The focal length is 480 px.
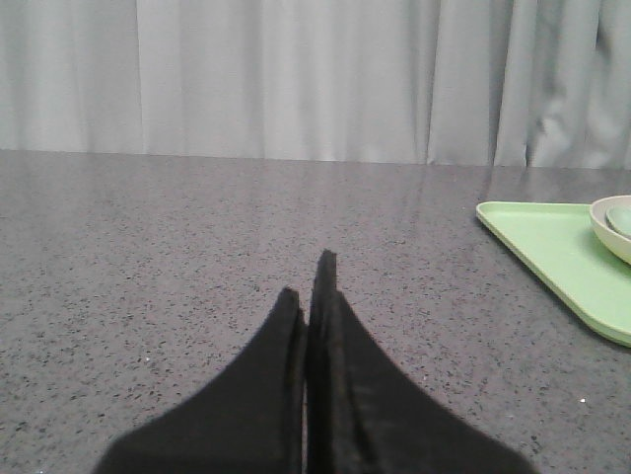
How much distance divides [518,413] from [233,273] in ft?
0.718

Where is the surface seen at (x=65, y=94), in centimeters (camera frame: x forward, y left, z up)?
(71.9, 37.0, 17.8)

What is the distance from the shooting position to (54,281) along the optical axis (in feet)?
1.155

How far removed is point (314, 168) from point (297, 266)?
343mm

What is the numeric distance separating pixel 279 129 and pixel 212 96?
0.111 m

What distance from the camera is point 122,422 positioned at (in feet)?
0.744

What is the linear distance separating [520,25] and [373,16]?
0.715ft

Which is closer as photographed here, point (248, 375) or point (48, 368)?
point (248, 375)

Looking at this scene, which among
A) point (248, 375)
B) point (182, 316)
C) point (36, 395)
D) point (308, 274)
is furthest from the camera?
point (308, 274)

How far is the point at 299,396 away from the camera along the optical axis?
3.32 inches

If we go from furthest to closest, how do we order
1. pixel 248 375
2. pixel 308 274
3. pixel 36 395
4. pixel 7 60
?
pixel 7 60 > pixel 308 274 > pixel 36 395 > pixel 248 375

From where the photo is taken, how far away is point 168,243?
425 millimetres

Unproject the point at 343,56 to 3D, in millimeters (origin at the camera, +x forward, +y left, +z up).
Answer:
(724, -41, 236)

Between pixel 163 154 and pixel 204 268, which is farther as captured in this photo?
pixel 163 154

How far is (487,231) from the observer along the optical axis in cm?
48.9

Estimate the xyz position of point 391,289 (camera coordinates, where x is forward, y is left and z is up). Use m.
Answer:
(0.361, -0.056, -0.056)

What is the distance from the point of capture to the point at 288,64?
722 mm

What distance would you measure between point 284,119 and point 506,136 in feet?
1.161

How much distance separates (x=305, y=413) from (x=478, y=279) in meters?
0.308

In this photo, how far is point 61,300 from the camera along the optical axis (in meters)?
0.328

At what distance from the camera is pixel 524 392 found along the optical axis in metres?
0.259

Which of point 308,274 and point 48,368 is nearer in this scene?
point 48,368

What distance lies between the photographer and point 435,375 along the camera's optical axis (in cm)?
26.8
